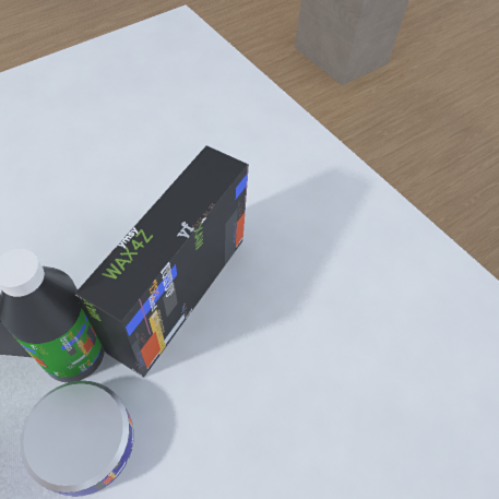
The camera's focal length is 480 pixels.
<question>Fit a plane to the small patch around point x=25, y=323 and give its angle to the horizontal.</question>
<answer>about 62 deg</answer>
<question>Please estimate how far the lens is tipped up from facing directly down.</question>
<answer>about 34 deg</answer>
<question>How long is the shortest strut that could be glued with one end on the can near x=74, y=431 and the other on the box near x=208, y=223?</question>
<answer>about 1.1 in</answer>
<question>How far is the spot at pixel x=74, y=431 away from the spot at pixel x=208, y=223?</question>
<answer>about 7.7 in</answer>
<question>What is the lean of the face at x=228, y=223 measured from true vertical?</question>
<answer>about 0 deg</answer>
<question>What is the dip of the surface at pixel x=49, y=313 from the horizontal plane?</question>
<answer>about 62 deg</answer>
